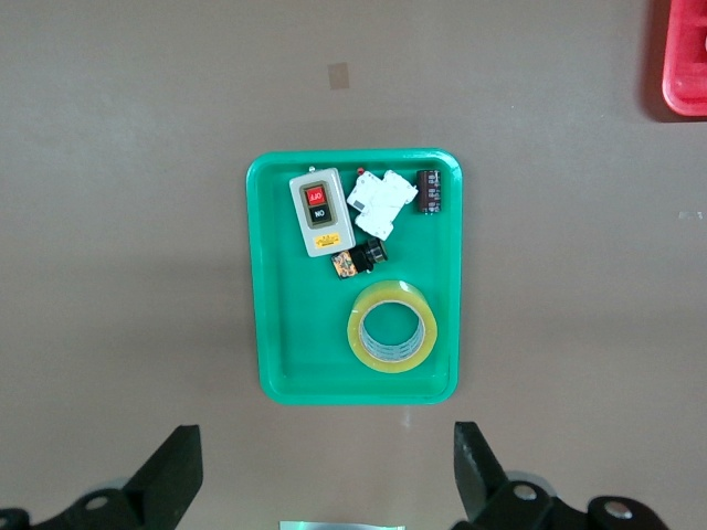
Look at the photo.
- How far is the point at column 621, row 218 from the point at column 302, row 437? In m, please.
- 0.526 metres
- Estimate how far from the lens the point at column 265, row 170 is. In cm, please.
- 52.2 centimetres
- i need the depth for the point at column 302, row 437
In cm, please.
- 62.2 centimetres
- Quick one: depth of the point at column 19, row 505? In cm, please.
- 66.5 centimetres
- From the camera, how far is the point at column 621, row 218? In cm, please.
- 54.1 centimetres
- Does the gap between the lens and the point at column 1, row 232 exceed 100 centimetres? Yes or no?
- No
